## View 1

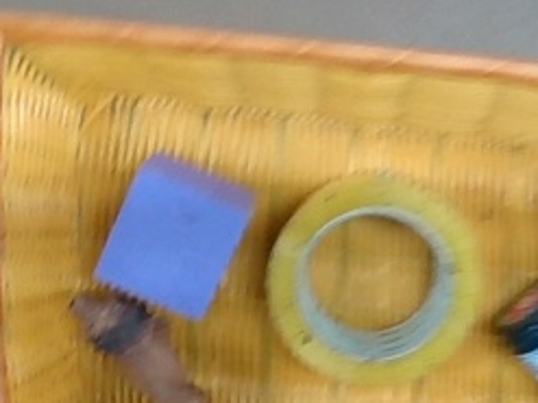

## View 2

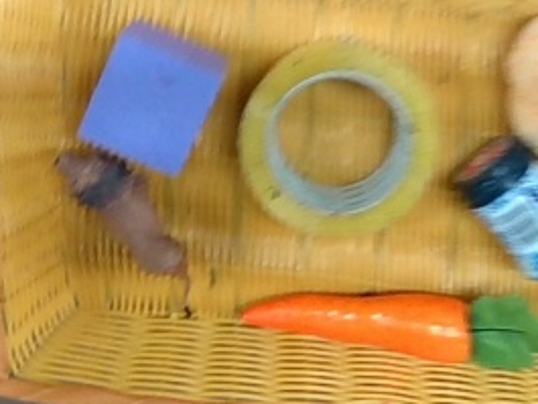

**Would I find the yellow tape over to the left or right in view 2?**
Right.

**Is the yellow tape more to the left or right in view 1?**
Right.

